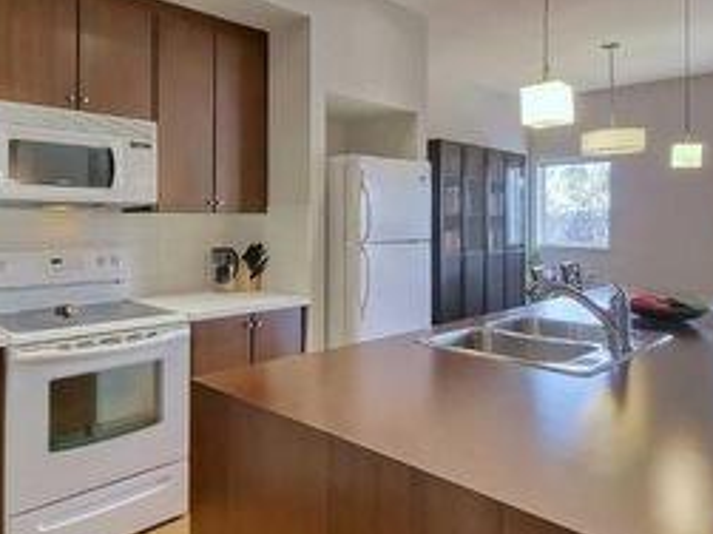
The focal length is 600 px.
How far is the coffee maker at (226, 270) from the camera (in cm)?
331.8
